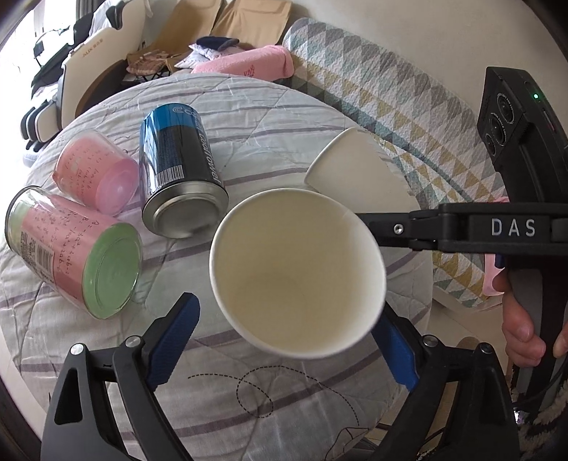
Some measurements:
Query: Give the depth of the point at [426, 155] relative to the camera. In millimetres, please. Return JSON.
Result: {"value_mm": 969}
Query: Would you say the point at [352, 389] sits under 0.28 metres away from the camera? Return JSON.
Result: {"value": true}
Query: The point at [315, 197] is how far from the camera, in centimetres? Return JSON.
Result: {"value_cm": 10.2}
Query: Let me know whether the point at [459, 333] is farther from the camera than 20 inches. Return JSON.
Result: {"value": true}
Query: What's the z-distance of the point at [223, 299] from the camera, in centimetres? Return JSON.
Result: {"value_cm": 7.2}
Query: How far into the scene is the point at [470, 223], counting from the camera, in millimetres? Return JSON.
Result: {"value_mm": 70}
